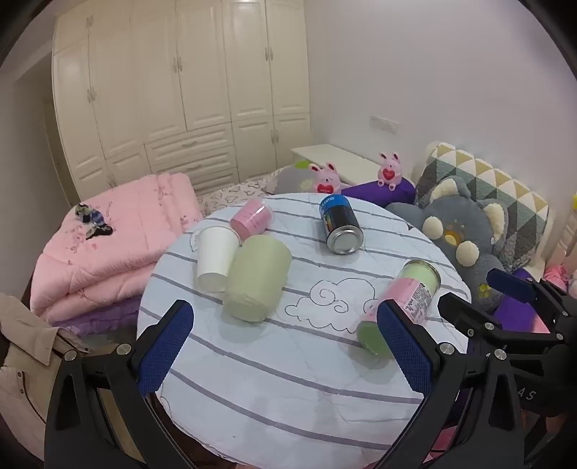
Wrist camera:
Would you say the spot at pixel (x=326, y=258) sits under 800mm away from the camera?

yes

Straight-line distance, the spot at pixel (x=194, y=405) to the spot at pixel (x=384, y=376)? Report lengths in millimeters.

219mm or so.

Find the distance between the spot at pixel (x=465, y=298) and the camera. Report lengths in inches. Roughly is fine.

11in, roughly.

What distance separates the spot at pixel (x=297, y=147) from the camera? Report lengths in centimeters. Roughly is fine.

Estimated at 212cm.

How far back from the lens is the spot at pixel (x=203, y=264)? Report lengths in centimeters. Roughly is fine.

About 30cm.

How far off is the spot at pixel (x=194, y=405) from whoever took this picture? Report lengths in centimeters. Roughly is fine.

I'd say 18cm.

